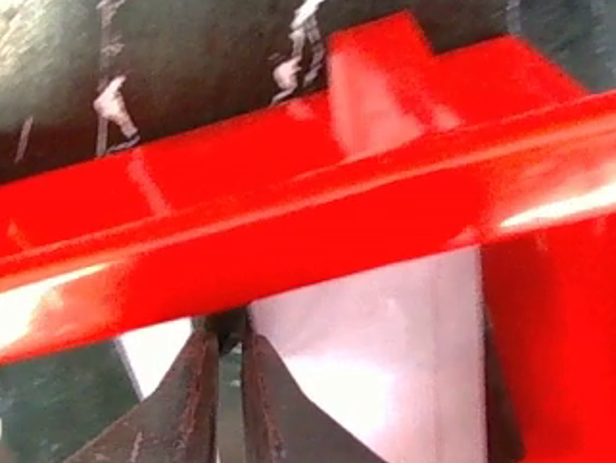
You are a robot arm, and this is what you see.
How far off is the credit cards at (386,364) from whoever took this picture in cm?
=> 17.1 cm
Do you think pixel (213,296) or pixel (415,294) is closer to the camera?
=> pixel (213,296)
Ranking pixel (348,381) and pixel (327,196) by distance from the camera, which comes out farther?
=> pixel (348,381)
